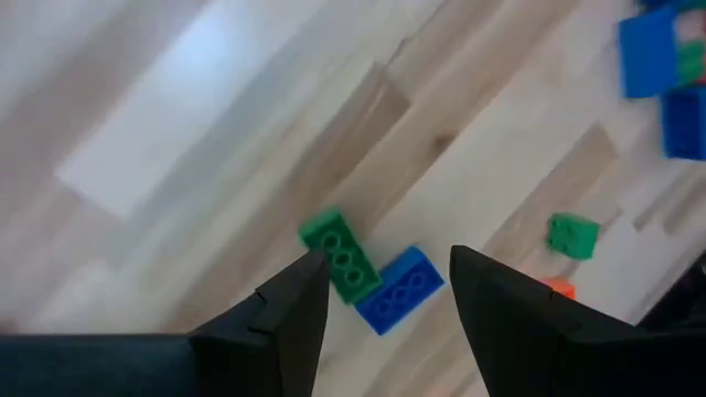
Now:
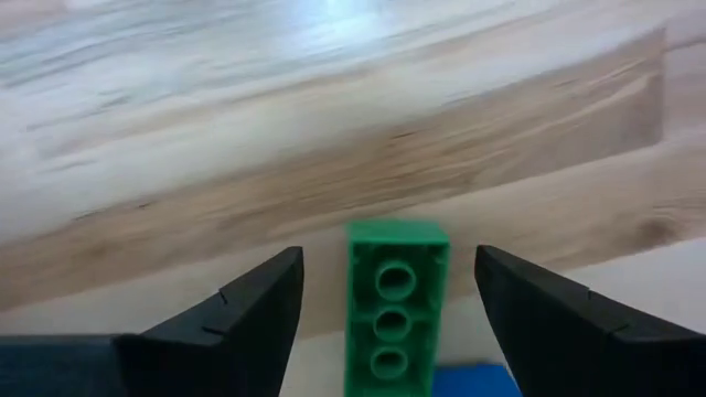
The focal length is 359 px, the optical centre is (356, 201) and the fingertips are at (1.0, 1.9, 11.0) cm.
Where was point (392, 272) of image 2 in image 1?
[327, 239]
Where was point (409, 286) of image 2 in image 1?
[338, 241]
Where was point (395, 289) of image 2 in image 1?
[333, 245]
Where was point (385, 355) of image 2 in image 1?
[351, 275]
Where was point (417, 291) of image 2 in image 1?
[344, 240]
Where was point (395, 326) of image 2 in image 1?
[345, 261]
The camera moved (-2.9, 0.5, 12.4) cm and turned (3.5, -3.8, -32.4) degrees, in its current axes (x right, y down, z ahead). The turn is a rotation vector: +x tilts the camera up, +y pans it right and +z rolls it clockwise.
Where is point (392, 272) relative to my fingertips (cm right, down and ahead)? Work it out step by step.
Match in image 1: (327, 239)
Lens distortion: small
Without the rotation = (327, 239) rotated by (-3.5, 3.8, 32.4) degrees = (328, 245)
Parallax in x = 328 - 392 = -64 px
Pixels from centre = 328 - 356 = -28 px
Depth = (focal length * move right - pixels from centre * move ahead) / parallax = (359 * (-2.9) - (-28) * 12.4) / (-64) = (-1041.1 - (-347.2)) / (-64) = -693.9 / (-64) = 10.8 cm
Right of the camera = (x - centre x) * depth / focal length = (392 - 356) * 10.8 / 359 = 1.1 cm
Down from the camera = (y - centre y) * depth / focal length = (272 - 201) * 10.8 / 359 = 2.1 cm
Offset = (right, down, depth) - fingertips = (1.1, 2.1, 10.8) - (1.0, 1.9, 11.0) = (0.1, 0.2, -0.2) cm
Between the fingers? yes
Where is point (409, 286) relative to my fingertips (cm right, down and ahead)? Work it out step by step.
Match in image 1: (338, 241)
Lens distortion: small
Without the rotation = (338, 241) rotated by (-3.5, 3.8, 32.4) degrees = (336, 253)
Parallax in x = 336 - 409 = -73 px
Pixels from centre = 336 - 356 = -20 px
Depth = (focal length * move right - pixels from centre * move ahead) / parallax = (359 * (-2.9) - (-20) * 12.4) / (-73) = (-1041.1 - (-248)) / (-73) = -793.1 / (-73) = 10.9 cm
Right of the camera = (x - centre x) * depth / focal length = (409 - 356) * 10.9 / 359 = 1.6 cm
Down from the camera = (y - centre y) * depth / focal length = (286 - 201) * 10.9 / 359 = 2.6 cm
Offset = (right, down, depth) - fingertips = (1.6, 2.6, 10.9) - (1.0, 1.9, 11.0) = (0.6, 0.7, -0.1) cm
Between the fingers? yes
